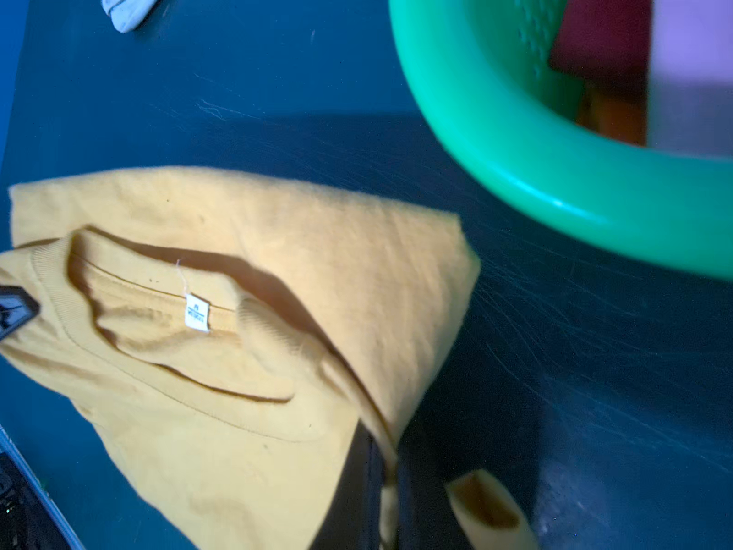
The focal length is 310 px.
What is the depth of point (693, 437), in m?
0.114
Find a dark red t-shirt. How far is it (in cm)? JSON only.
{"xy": [603, 42], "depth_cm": 10.3}
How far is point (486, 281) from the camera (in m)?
0.150
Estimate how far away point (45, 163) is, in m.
0.379
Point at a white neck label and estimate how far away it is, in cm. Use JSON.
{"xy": [198, 311], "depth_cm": 16.9}
